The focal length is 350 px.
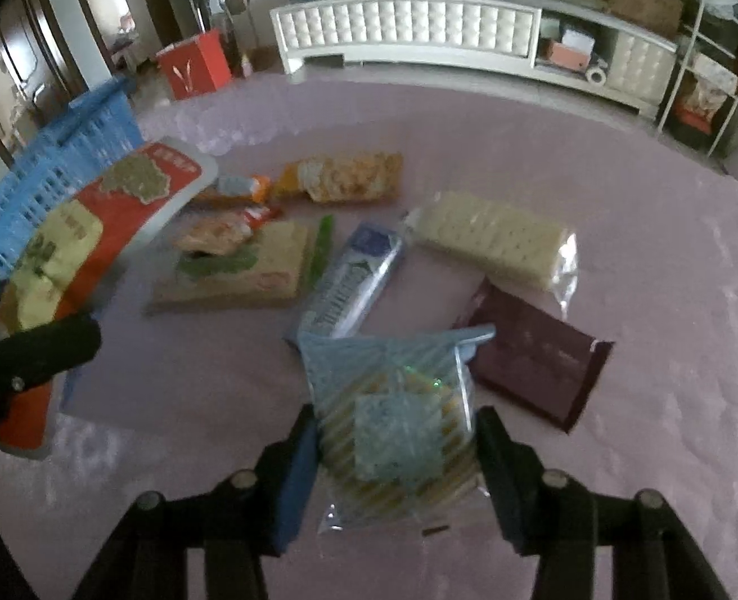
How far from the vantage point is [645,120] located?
37.47 inches

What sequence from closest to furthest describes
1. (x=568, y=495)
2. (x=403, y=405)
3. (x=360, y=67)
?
(x=568, y=495), (x=403, y=405), (x=360, y=67)

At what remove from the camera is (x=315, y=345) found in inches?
4.26

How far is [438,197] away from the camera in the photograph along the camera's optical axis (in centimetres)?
19.7

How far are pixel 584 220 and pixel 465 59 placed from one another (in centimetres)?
134.7

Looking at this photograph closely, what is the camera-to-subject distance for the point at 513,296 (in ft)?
0.53

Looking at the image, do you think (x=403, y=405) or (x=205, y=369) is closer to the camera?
(x=403, y=405)

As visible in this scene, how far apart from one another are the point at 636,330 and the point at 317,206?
0.675 ft

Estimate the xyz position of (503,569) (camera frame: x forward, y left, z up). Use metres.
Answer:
(0.102, -0.054, -0.111)

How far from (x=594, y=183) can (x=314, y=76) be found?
1.53 metres

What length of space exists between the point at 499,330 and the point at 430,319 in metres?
0.03

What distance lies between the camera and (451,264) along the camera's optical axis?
18.1cm

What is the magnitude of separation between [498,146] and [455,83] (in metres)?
1.19

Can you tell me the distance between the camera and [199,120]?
1.104 ft

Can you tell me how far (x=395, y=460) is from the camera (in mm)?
86

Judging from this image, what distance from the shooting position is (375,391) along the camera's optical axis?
96 millimetres

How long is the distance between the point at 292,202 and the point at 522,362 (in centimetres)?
17.3

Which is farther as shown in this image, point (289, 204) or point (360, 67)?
point (360, 67)

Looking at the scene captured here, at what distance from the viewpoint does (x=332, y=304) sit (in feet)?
0.52

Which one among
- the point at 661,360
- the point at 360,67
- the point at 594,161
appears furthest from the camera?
the point at 360,67

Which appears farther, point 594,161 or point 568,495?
point 594,161

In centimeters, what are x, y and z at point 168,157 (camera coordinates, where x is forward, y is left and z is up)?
(9.0, 6.5, 4.6)

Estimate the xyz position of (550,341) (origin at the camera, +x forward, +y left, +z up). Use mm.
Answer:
(146, -85, -19)
